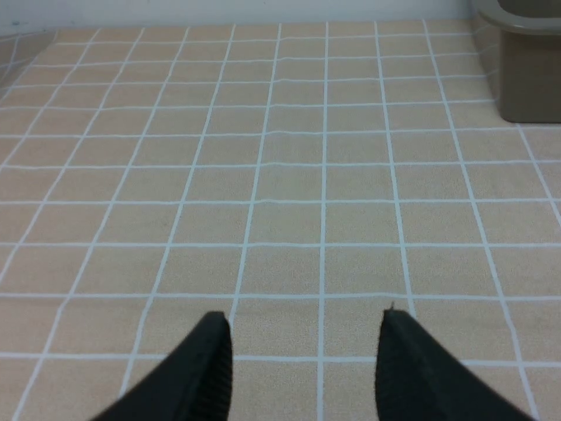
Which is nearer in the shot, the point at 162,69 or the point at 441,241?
the point at 441,241

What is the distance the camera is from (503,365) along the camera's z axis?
0.819ft

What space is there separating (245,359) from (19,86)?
0.341m

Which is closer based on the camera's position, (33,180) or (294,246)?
(294,246)

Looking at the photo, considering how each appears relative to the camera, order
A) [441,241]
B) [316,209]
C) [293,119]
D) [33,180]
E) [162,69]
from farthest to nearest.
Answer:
1. [162,69]
2. [293,119]
3. [33,180]
4. [316,209]
5. [441,241]

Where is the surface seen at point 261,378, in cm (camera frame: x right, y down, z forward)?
(-0.9, 8.0, 25.1)

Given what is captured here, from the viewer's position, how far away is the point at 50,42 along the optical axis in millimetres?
524

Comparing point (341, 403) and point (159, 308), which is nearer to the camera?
point (341, 403)

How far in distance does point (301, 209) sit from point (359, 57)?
8.11 inches

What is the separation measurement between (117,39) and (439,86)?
31.0cm

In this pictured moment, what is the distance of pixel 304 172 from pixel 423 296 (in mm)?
123

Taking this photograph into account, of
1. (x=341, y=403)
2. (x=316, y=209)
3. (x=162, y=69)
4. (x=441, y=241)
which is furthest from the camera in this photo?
(x=162, y=69)

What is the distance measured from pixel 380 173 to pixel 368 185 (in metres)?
0.015

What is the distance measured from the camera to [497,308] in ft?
0.897

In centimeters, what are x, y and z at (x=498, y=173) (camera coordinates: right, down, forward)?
(14.6, -2.4, 35.0)

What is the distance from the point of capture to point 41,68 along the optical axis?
1.592 ft

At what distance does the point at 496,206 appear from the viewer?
0.327 metres

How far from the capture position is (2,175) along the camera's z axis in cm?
37.2

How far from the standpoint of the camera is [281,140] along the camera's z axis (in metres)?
0.388

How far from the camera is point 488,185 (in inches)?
13.46

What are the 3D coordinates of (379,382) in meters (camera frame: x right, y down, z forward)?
(0.021, 0.037, 0.113)

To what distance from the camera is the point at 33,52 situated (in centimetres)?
51.1

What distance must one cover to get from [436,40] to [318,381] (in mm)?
364
